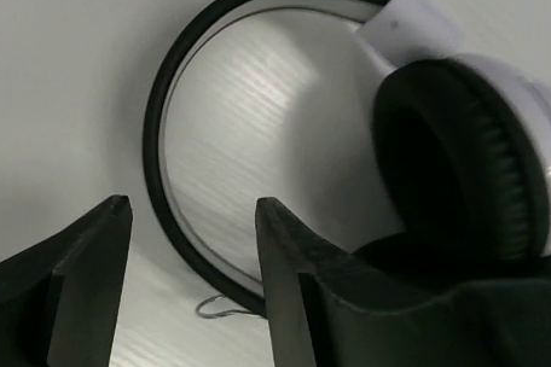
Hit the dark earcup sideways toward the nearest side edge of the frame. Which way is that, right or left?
Right
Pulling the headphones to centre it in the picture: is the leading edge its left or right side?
Left
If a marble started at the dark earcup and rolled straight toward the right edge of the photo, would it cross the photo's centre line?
No
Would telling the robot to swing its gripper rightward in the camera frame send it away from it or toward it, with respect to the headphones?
Toward it
